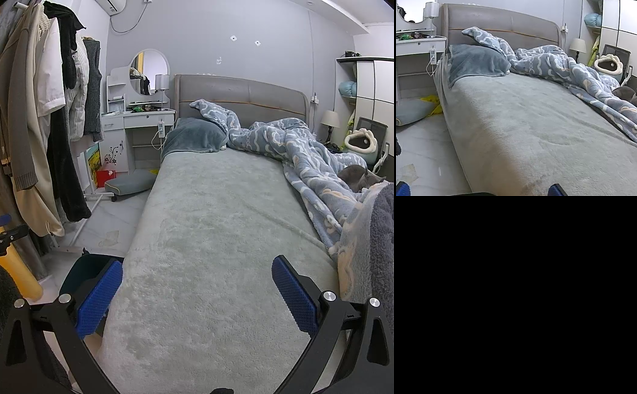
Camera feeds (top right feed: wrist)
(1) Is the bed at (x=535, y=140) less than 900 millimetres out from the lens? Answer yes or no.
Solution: Yes.
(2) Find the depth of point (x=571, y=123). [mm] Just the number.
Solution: 574
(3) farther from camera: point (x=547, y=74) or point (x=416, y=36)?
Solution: point (x=416, y=36)
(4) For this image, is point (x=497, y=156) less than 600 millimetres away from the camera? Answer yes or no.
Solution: Yes.
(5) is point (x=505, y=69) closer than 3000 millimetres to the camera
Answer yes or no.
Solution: Yes.
